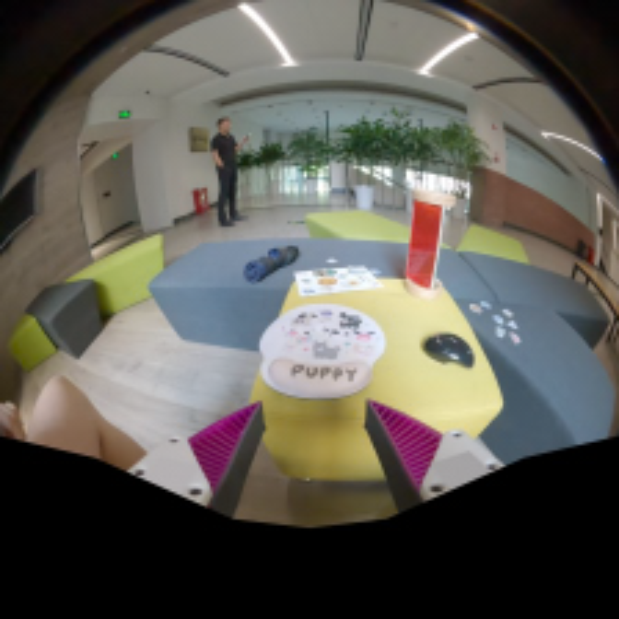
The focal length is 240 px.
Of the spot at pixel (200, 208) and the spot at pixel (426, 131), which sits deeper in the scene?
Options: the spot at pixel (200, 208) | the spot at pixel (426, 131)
the spot at pixel (200, 208)
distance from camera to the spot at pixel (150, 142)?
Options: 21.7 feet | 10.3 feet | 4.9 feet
10.3 feet
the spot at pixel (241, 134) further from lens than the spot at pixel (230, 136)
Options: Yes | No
Yes
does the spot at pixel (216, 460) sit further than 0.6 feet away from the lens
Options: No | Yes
No
